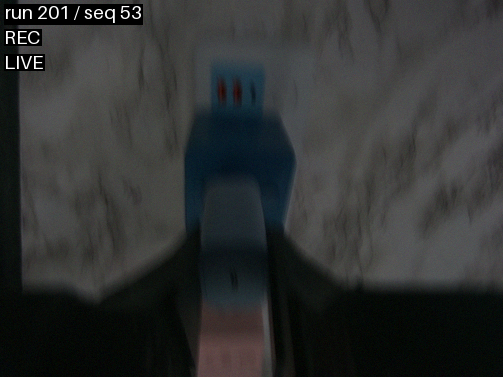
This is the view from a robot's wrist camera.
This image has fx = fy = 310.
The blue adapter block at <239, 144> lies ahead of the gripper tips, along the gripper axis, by 1.6 in.
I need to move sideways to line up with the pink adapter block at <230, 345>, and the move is 0.6 in left.
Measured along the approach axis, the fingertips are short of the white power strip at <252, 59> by 4.0 in.
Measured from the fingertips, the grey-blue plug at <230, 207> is 0.8 in away.
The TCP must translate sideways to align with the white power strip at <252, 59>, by 0.2 in right.
